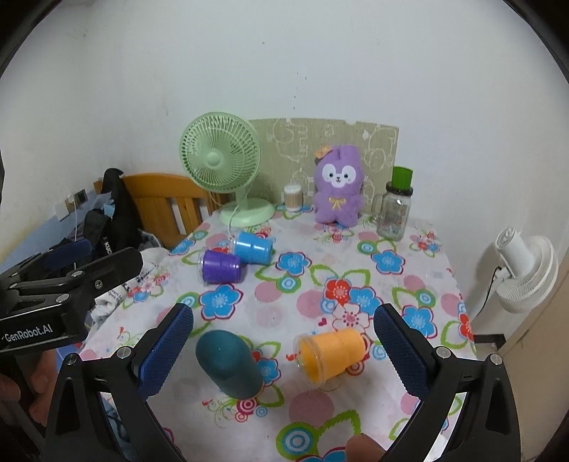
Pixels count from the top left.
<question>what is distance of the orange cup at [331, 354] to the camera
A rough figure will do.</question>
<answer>About 23 cm</answer>
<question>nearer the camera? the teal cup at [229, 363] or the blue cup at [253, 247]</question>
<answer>The teal cup</answer>
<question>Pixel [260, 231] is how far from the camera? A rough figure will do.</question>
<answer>About 60 cm</answer>
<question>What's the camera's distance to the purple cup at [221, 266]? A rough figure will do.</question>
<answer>About 40 cm</answer>
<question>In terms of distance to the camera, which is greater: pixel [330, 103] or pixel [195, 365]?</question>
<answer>Pixel [330, 103]</answer>
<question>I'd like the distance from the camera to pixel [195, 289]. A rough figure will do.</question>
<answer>About 42 cm</answer>
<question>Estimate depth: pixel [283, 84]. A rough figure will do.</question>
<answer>About 51 cm</answer>
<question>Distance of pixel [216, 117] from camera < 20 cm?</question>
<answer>No</answer>
